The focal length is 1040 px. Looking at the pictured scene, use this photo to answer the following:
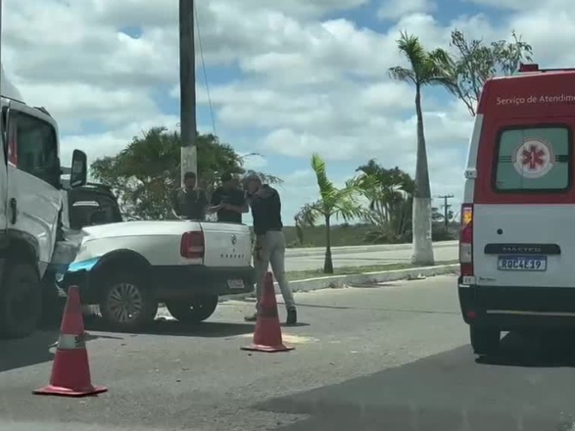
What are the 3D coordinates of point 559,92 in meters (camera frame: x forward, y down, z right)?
(9.44, -1.11, 2.46)

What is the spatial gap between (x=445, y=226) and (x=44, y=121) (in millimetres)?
57531

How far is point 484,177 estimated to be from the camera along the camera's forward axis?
950cm

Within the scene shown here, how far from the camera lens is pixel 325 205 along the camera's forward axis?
2296 centimetres

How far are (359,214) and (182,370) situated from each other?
14361 mm

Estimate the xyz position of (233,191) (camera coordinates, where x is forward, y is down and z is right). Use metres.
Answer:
(13.67, -0.31, -0.71)

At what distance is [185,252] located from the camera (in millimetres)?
11814

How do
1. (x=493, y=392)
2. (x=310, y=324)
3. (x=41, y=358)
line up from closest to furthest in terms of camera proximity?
(x=493, y=392) < (x=41, y=358) < (x=310, y=324)

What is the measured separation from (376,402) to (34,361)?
11.9 feet

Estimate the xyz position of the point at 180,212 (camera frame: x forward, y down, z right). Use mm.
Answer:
(14231, -47, -1456)

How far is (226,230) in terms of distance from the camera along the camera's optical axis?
1241cm

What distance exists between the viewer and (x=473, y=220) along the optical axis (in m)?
9.50

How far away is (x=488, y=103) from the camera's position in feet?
31.5

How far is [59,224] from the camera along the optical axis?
12331 mm

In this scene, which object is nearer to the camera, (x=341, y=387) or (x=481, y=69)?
(x=341, y=387)

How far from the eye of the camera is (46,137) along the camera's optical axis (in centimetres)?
1209

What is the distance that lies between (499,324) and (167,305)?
4870 millimetres

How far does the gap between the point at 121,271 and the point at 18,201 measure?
1528 mm

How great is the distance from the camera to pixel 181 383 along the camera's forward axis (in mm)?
8470

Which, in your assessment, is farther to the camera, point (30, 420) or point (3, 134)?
point (3, 134)

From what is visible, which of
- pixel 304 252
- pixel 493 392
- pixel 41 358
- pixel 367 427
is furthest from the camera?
pixel 304 252

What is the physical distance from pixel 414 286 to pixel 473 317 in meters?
11.2

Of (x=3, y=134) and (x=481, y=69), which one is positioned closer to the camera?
(x=3, y=134)
